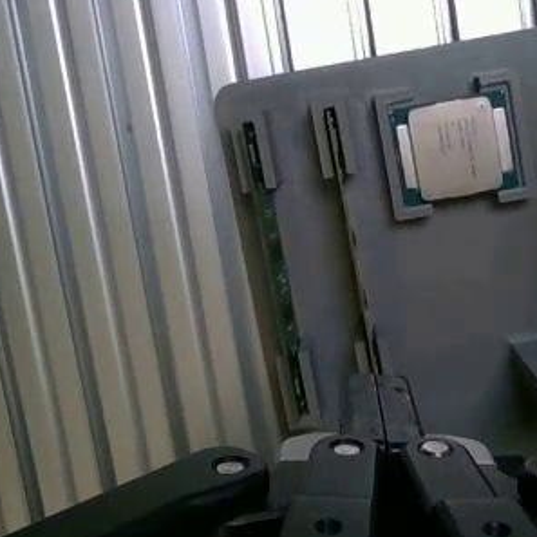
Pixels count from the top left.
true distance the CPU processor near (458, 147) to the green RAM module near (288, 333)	11.3 cm
